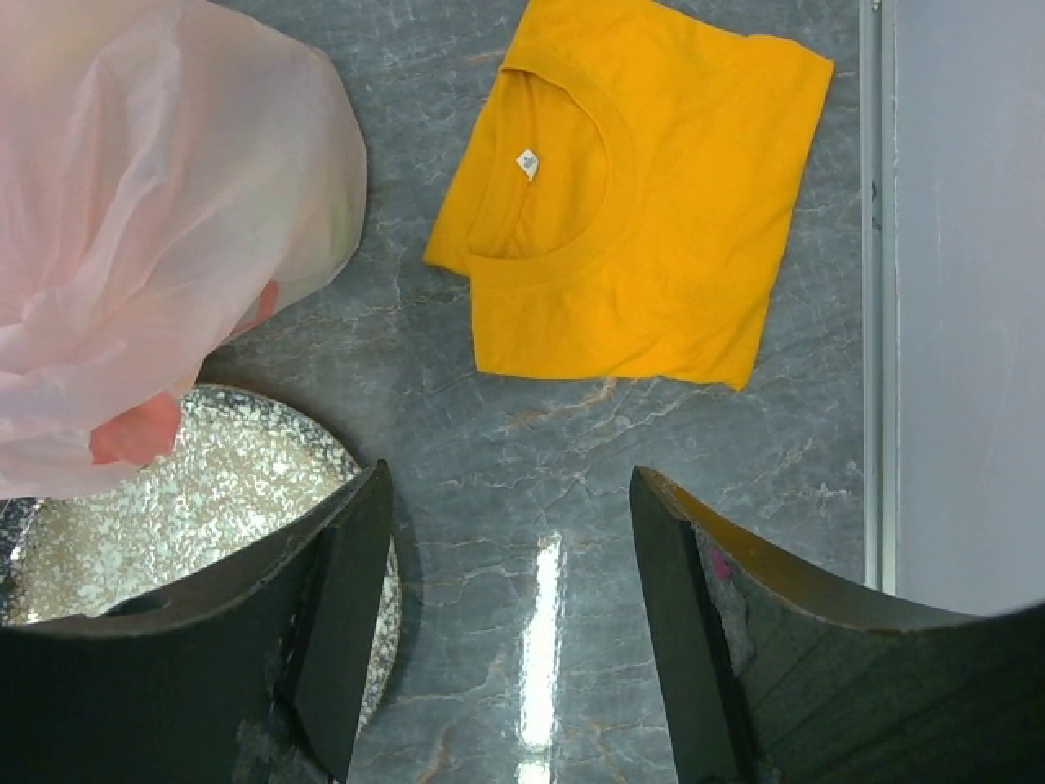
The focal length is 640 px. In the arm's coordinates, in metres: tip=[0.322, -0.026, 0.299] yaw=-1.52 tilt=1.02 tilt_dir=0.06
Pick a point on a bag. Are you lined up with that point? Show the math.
Bag: at (183, 155)
Spot straight below the gripper: (516, 488)
Error right in the picture ≈ -0.147 m
Error up in the picture ≈ 0.145 m
Picture right, in the arm's axes = (cos(yaw), sin(yaw)) = (cos(-1.52), sin(-1.52)) = (0.051, -0.999)
Picture up, in the arm's axes = (-sin(yaw), cos(yaw)) = (0.999, 0.051)
Move = error right × picture right + error up × picture up = -0.147 × (0.051, -0.999) + 0.145 × (0.999, 0.051) = (0.137, 0.154) m
Goal = tip + move = (0.322, -0.026) + (0.137, 0.154) = (0.459, 0.128) m
Length of the move = √(0.137² + 0.154²) = 0.206 m
Lined up (within 0.02 m)? 0.206 ≥ 0.02, so no
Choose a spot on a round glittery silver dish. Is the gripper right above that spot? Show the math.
Round glittery silver dish: at (252, 464)
Spot straight below the gripper: (516, 488)
Error right in the picture ≈ -0.175 m
Error up in the picture ≈ 0.016 m
Picture right, in the arm's axes = (cos(yaw), sin(yaw)) = (cos(-1.52), sin(-1.52)) = (0.051, -0.999)
Picture up, in the arm's axes = (-sin(yaw), cos(yaw)) = (0.999, 0.051)
Move = error right × picture right + error up × picture up = -0.175 × (0.051, -0.999) + 0.016 × (0.999, 0.051) = (0.007, 0.176) m
Goal = tip + move = (0.322, -0.026) + (0.007, 0.176) = (0.329, 0.150) m
Length of the move = √(0.007² + 0.176²) = 0.176 m
Lined up (within 0.02 m)? 0.176 ≥ 0.02, so no
